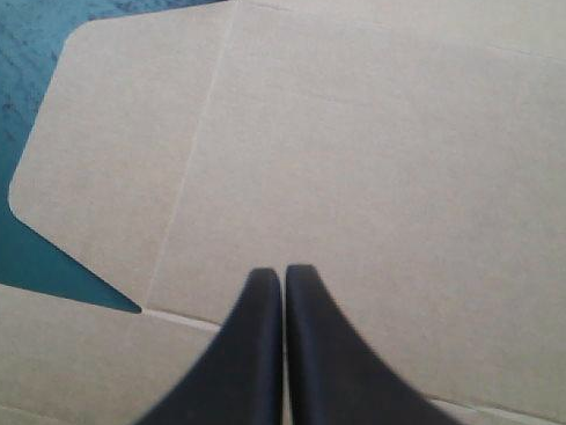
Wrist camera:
> Tell me the distance from the camera to the surface at (x=170, y=253). Use cm.
30.8 cm.
> How far is the surface at (x=170, y=253) from the surface at (x=81, y=200)? Use cm.
6.0 cm.
> depth of the surface at (x=81, y=200)
Use cm.
31.8 cm.
> Tell me if the surface at (x=438, y=322) is nearer to the camera than 50 cm. Reply YES or NO.
YES.
> Quick one: depth of the surface at (x=228, y=64)? Use cm.
33.2 cm.
> What is the true 3D distance from the surface at (x=551, y=358) to the surface at (x=438, y=322)? Use cm.
5.4 cm.
